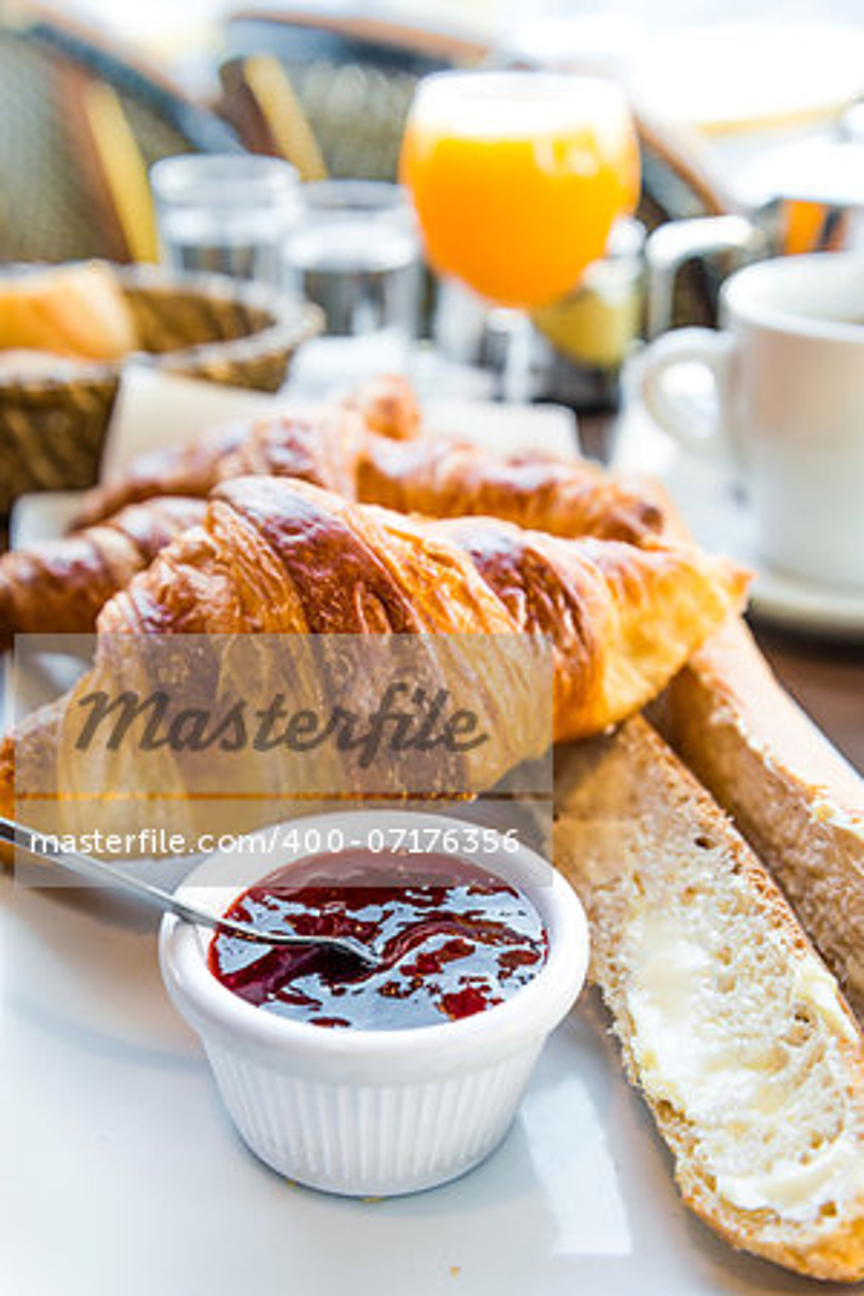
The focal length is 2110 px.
### Depth check: is the golden croissant at (439,588) in front of the croissant at (444,476) from the camera's point of view? Write 1 for yes and 0 for no.
1

### What depth does the camera see the white ramekin at? Roughly is fine.
around 385 millimetres

### the camera and the glass of orange juice at (519,177) more than 1000 millimetres apart? Write 1 for yes and 0 for no.
0

### In this picture, how far from the camera is the spot at pixel (776,534)? Roughly is fine.
around 573 millimetres

